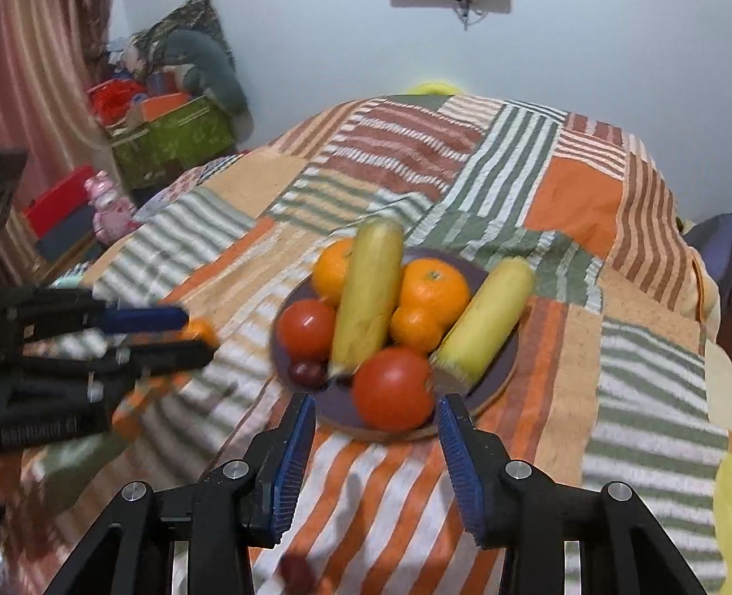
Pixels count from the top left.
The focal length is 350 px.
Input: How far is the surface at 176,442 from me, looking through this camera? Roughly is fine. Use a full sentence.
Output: The range from the camera to the surface at 176,442 is 0.21 m.
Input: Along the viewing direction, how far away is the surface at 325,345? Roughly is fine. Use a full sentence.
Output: From the lens, the surface at 325,345 is about 0.24 m away.
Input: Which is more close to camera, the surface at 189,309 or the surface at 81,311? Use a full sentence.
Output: Between the surface at 189,309 and the surface at 81,311, the one closer to the camera is the surface at 81,311.
